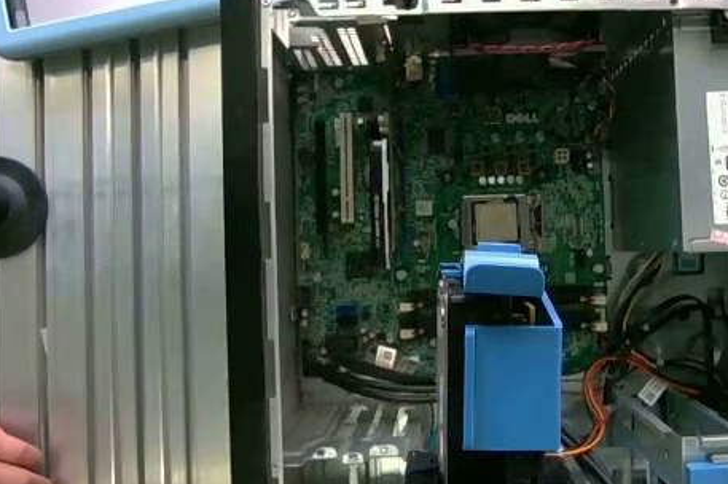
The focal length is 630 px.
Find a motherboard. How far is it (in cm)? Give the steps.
Position in the image: (429, 156)
Edges: (298, 219), (604, 212)
Apparent size = √((604 - 298)² + (219 - 212)²) = 306 px
Real size ≈ 24.3 cm
Distance from the camera = focal length · real size / apparent size = 630 · 24.3 / 306 = 50.0 cm
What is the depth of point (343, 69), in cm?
50.0
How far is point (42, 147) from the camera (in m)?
0.517
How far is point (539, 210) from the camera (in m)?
0.500
